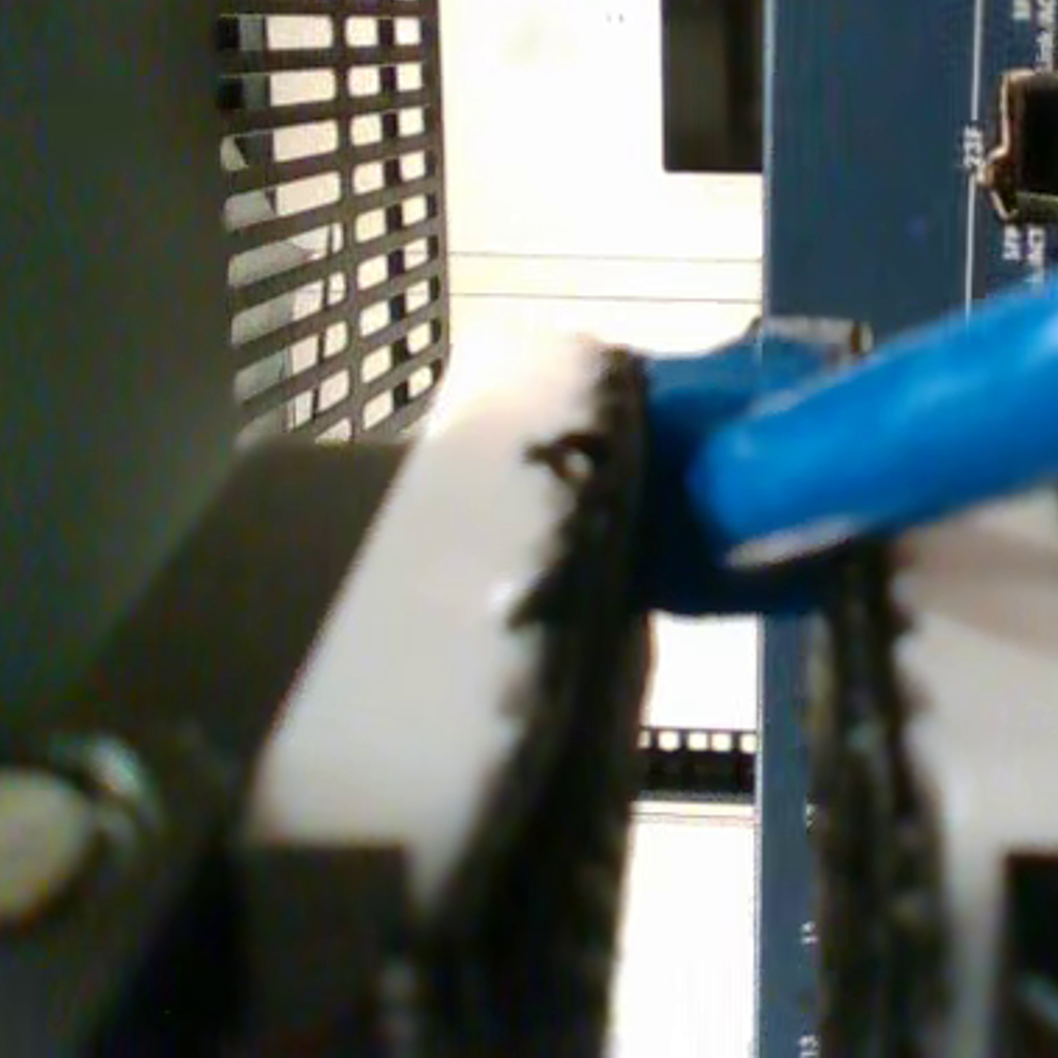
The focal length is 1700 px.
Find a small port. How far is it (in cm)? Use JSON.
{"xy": [1045, 180], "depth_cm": 18.3}
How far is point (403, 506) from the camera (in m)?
0.08
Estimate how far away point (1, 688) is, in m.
0.33
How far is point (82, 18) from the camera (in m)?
0.35
